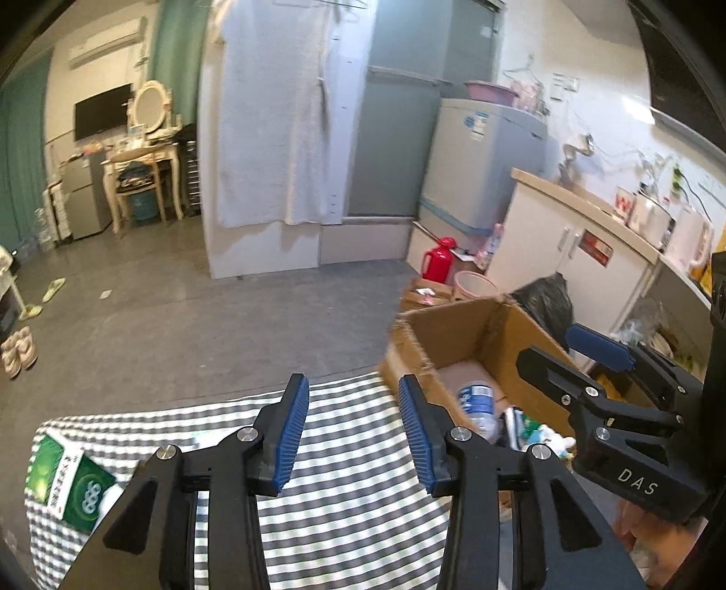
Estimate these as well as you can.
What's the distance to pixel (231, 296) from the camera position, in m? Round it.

1.28 meters

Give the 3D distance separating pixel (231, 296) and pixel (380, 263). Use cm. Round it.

90 centimeters

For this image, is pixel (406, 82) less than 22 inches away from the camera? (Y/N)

N

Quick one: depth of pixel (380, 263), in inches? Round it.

67 inches

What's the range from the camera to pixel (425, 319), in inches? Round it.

14 inches

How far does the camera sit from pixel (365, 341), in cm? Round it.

117 centimeters

